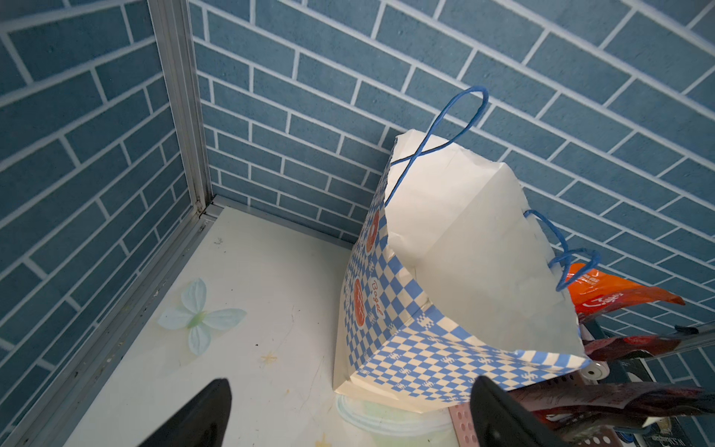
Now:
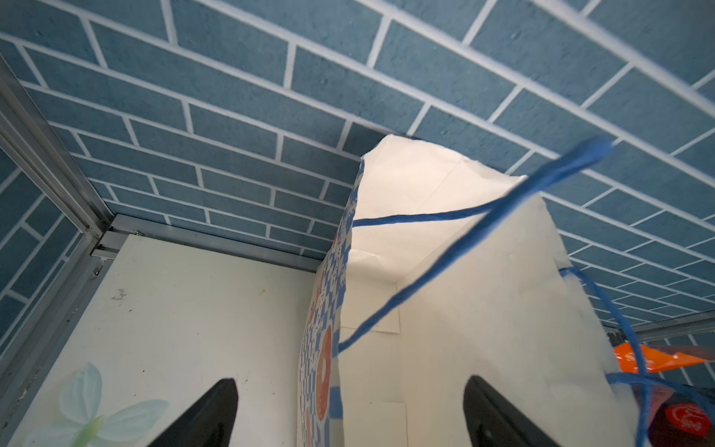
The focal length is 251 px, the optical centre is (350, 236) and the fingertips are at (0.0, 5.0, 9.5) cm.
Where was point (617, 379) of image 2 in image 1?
[553, 262]
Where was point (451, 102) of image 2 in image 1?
[452, 114]
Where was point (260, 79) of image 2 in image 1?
[337, 99]
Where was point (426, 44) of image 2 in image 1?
[435, 80]
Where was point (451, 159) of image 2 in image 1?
[453, 148]
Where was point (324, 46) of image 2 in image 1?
[377, 81]
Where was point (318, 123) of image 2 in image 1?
[368, 127]
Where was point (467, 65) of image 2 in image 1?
[460, 91]
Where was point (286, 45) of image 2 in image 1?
[356, 80]
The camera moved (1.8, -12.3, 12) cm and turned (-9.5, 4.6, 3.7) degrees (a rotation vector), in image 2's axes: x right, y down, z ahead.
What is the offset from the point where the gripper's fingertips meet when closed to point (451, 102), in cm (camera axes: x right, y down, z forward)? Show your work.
In image 1: (452, 114)
Lens distortion: small, but non-square pixels can throw off triangulation
Depth by eye ≈ 22.6 cm
Right of the camera ≈ 9.1 cm
Down from the camera ≈ -11.4 cm
Offset = (right, down, depth) - fingertips = (9.1, -11.4, 22.6) - (0.0, 5.0, 9.5) = (9.1, -16.4, 13.1) cm
Would closing now pinch that exact spot? no
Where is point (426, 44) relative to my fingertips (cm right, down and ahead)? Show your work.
In image 1: (435, 80)
Lens distortion: small, but non-square pixels can throw off triangulation
Depth by eye ≈ 19.5 cm
Right of the camera ≈ 5.9 cm
Down from the camera ≈ -14.1 cm
Offset = (right, down, depth) - fingertips = (5.9, -14.1, 19.5) - (0.0, 5.0, 9.5) = (5.9, -19.1, 10.0) cm
Would closing now pinch that exact spot? no
